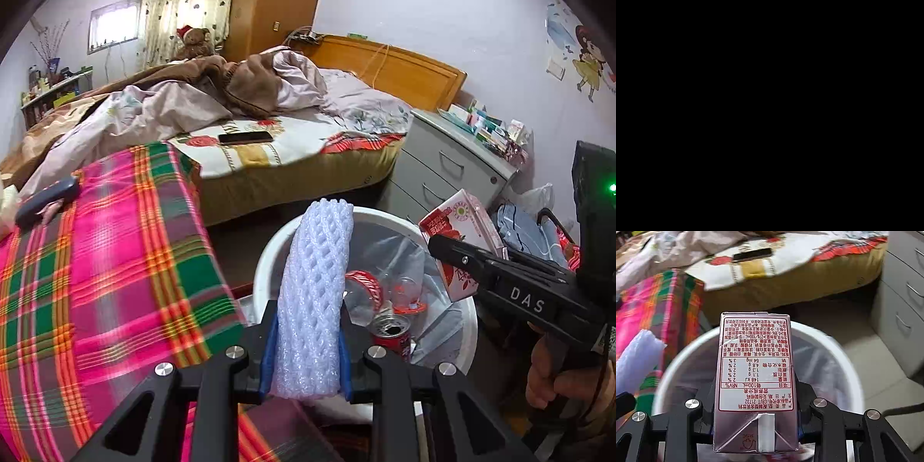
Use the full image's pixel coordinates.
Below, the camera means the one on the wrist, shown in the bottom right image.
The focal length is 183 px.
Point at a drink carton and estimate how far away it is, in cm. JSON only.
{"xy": [756, 374], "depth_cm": 7.7}
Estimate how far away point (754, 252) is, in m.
0.683
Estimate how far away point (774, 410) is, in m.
0.071
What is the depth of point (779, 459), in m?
0.170
